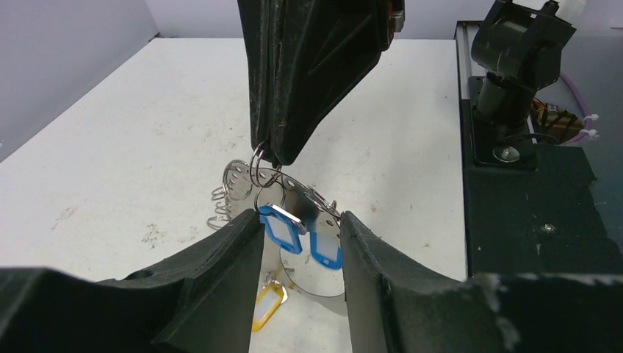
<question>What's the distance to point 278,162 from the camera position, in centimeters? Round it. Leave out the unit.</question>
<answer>14</answer>
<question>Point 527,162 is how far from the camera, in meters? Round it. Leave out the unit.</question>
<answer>0.38</answer>
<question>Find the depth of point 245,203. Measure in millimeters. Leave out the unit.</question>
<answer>169</answer>
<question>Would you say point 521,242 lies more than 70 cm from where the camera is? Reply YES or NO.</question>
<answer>NO</answer>
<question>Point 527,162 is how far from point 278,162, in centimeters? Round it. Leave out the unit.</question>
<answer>36</answer>
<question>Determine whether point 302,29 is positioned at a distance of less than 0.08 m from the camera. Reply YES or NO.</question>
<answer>NO</answer>
